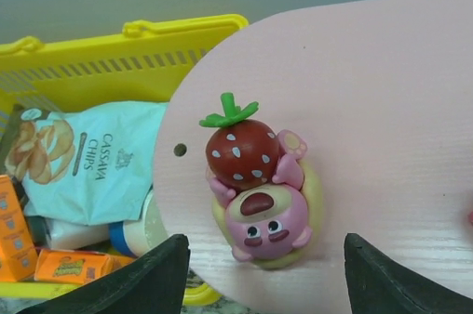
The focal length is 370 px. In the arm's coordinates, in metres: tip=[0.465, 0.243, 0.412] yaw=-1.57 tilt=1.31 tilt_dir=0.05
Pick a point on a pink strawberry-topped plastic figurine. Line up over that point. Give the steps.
Pink strawberry-topped plastic figurine: pixel (268, 203)
Spot straight below the gripper: (265, 243)
Gap right in the picture ≈ 0.003 m
Gap up in the picture ≈ 0.014 m
Picture right, in the arm's axes = (cos(yaw), sin(yaw)) = (cos(-1.57), sin(-1.57)) = (0.001, -1.000)
Picture up, in the arm's axes = (-sin(yaw), cos(yaw)) = (1.000, 0.001)
Move = gap right * picture right + gap up * picture up = 0.003 * (0.001, -1.000) + 0.014 * (1.000, 0.001) = (0.014, -0.003) m
New position = tip + move = (0.465, 0.243) + (0.014, -0.003) = (0.479, 0.240) m
Length of the move = sqrt(0.014^2 + (-0.003)^2) = 0.014 m
Lined up to begin with (within 0.02 m)? 0.014 < 0.02, so yes
